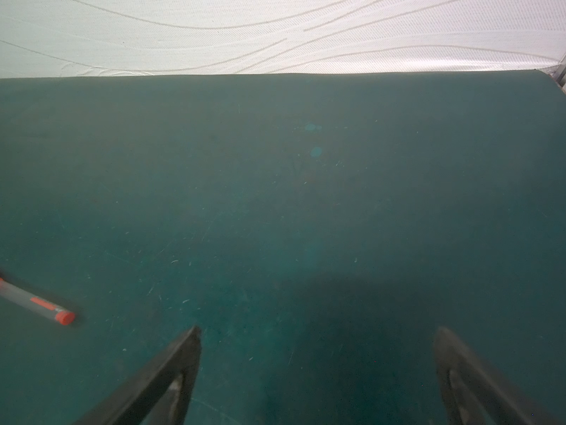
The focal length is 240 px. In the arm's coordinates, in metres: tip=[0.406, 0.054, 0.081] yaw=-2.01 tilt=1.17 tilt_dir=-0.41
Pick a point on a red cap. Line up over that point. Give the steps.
Red cap: pixel (65, 316)
Going straight down, the gripper lands at: (319, 374)
Error right in the image ≈ -0.191 m
Error up in the image ≈ 0.033 m
Image right, in the arm's axes = (cos(yaw), sin(yaw)) = (cos(-2.01), sin(-2.01)) = (-0.425, -0.905)
Image up, in the arm's axes = (-sin(yaw), cos(yaw)) = (0.905, -0.425)
Move = error right × image right + error up × image up = -0.191 × (-0.425, -0.905) + 0.033 × (0.905, -0.425) = (0.111, 0.159) m
Goal = tip + move = (0.406, 0.054) + (0.111, 0.159) = (0.517, 0.213) m
Length of the move = √(0.111² + 0.159²) = 0.194 m
Lined up before moving (within 0.02 m)? 0.194 ≥ 0.02, so no
